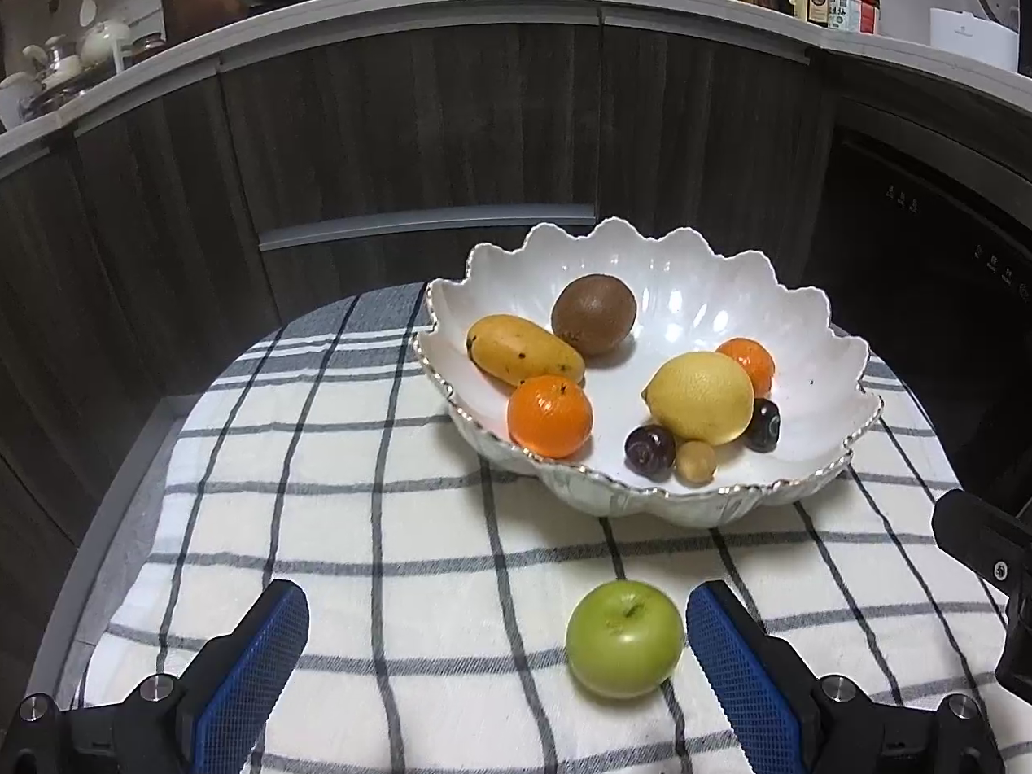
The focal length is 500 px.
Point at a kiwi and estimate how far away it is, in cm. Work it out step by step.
Position in the image: (595, 311)
Endpoints: (563, 289), (625, 336)
Size in the image = √((625 − 563)² + (336 − 289)²) = 78 px
True size ≈ 5.3 cm
Depth = focal length × true size ÷ size in the image = 500 × 5.3 ÷ 78 = 34.0 cm
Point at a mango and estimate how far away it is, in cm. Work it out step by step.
Position in the image: (513, 351)
Endpoints: (470, 328), (578, 382)
Size in the image = √((578 − 470)² + (382 − 328)²) = 121 px
True size ≈ 7.5 cm
Depth = focal length × true size ÷ size in the image = 500 × 7.5 ÷ 121 = 31.0 cm
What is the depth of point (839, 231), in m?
0.62
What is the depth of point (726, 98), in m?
0.58
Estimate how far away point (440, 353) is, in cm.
28.5
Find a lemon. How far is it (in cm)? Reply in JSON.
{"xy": [699, 395], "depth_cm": 25.4}
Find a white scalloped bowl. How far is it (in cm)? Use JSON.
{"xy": [699, 296], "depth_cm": 36.3}
